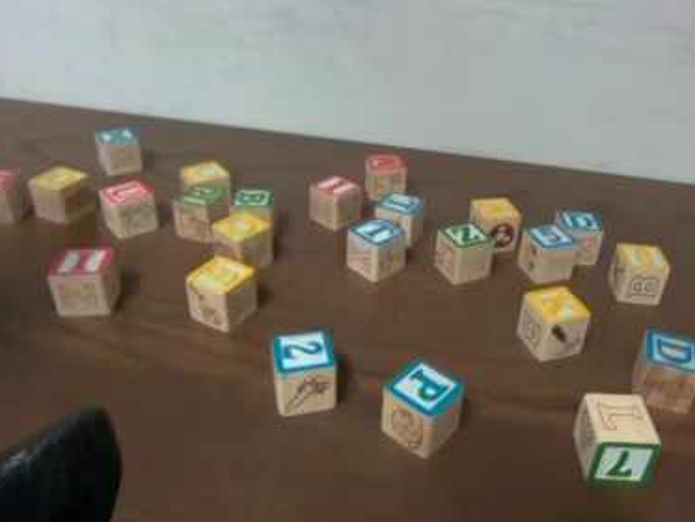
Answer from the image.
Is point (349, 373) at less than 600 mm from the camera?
Yes
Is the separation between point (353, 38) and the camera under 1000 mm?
Yes
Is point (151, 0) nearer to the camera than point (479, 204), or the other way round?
Point (479, 204)
